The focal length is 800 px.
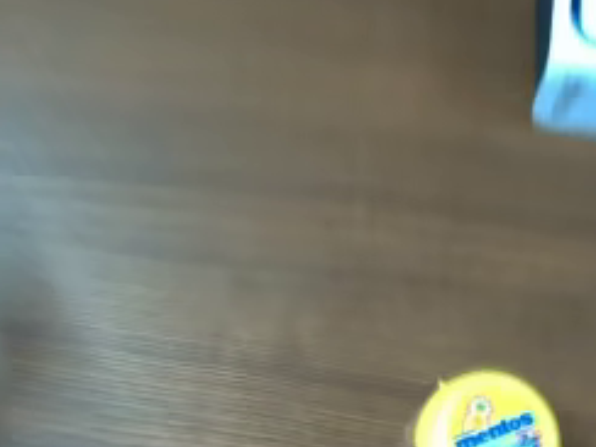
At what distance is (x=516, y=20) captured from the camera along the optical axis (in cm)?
49.3

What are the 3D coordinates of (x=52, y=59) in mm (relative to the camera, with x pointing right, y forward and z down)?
(-152, 490, -102)

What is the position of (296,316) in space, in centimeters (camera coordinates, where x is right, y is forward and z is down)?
(0.0, 43.2, 4.9)

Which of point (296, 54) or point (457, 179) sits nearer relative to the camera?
point (457, 179)

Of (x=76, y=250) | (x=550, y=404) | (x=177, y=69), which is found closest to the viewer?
(x=550, y=404)

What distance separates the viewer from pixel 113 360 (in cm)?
42.7

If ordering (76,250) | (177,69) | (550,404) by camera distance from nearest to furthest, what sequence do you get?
1. (550,404)
2. (76,250)
3. (177,69)

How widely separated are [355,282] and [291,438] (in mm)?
88

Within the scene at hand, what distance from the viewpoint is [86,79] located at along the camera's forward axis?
1.589ft

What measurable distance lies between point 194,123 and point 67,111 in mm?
78

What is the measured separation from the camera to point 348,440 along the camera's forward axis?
41.0cm

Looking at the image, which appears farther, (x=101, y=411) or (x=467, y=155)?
(x=467, y=155)

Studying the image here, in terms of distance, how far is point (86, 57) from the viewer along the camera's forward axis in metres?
0.490

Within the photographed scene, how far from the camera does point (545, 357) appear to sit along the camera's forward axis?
421mm

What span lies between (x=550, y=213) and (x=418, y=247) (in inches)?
3.12

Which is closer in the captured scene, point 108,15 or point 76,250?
point 76,250

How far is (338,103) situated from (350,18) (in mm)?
63

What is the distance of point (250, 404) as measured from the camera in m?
0.418

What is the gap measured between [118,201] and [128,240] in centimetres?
2.5

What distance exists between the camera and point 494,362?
421 millimetres

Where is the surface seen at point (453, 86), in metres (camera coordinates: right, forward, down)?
(0.095, 0.477, -0.084)

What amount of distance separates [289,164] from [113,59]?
13.1 cm

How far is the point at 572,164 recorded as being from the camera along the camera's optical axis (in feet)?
1.504
